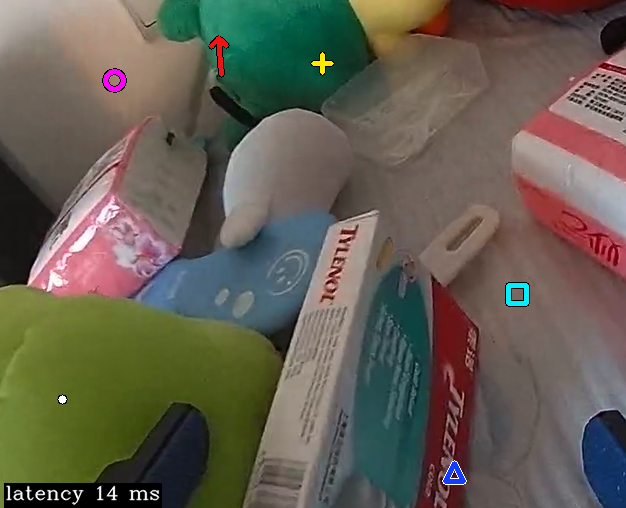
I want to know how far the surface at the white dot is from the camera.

The depth is 0.104 m.

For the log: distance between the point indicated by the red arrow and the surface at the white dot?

I'd say 0.247 m.

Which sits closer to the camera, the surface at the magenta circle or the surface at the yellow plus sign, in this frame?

That's the surface at the yellow plus sign.

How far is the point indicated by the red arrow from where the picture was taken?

0.288 m from the camera.

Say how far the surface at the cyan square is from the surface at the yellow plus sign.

Around 0.182 m, point to point.

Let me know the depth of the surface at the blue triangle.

The surface at the blue triangle sits about 0.144 m away.

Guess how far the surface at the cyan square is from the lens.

Close to 0.182 m.

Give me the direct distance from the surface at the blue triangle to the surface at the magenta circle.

0.337 m or so.

